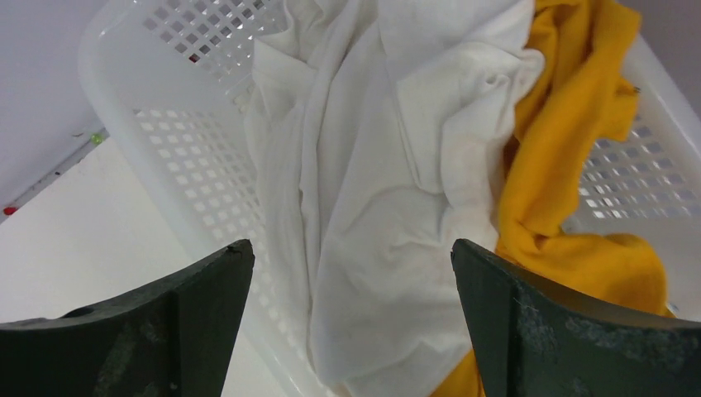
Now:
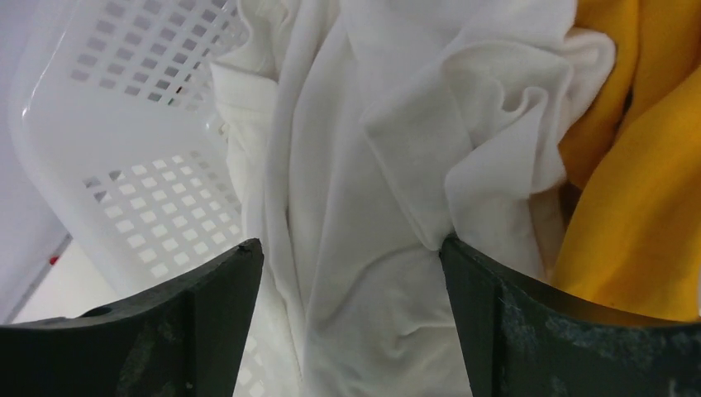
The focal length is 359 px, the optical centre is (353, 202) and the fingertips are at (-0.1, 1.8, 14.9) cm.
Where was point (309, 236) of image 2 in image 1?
[334, 170]
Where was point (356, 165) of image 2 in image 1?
[379, 122]
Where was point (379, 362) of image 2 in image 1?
[378, 262]
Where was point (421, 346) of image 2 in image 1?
[407, 254]
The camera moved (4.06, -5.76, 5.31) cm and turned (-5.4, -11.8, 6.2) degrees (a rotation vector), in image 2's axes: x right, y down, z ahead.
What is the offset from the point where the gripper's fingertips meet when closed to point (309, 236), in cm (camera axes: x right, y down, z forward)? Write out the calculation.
In image 1: (334, 170)
Lens distortion: small
With the camera's turn undone = (334, 170) rotated by (5.4, 11.8, -6.2) degrees = (403, 133)
Disparity in y = 133 − 236 = -103 px
Pixels from centre = 133 − 202 = -69 px
Depth = (focal length × move down − pixels from centre × move ahead) / disparity = (359 × (-5.76) − (-69) × 5.31) / (-103) = (-2067.84 − (-366.39)) / (-103) = -1701.45 / (-103) = 16.5 cm
Right of the camera = (x − centre x) × depth / focal length = (309 − 353) × 16.5 / 359 = -2.0 cm
Down from the camera = (y − centre y) × depth / focal length = (236 − 202) × 16.5 / 359 = 1.6 cm
Offset = (right, down, depth) − fingertips = (-2.0, 1.6, 16.5) − (-0.1, 1.8, 14.9) = (-1.9, -0.2, 1.6) cm
Between the fingers? maybe
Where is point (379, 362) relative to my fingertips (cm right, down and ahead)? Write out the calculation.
In image 1: (378, 262)
Lens distortion: small
With the camera's turn undone = (378, 262) rotated by (5.4, 11.8, -6.2) degrees = (458, 222)
Disparity in y = 222 − 362 = -140 px
Pixels from centre = 222 − 202 = 20 px
Depth = (focal length × move down − pixels from centre × move ahead) / disparity = (359 × (-5.76) − 20 × 5.31) / (-140) = (-2067.84 − 106.2) / (-140) = -2174.04 / (-140) = 15.5 cm
Right of the camera = (x − centre x) × depth / focal length = (379 − 353) × 15.5 / 359 = 1.1 cm
Down from the camera = (y − centre y) × depth / focal length = (362 − 202) × 15.5 / 359 = 6.9 cm
Offset = (right, down, depth) − fingertips = (1.1, 6.9, 15.5) − (-0.1, 1.8, 14.9) = (1.2, 5.1, 0.6) cm
Between the fingers? no
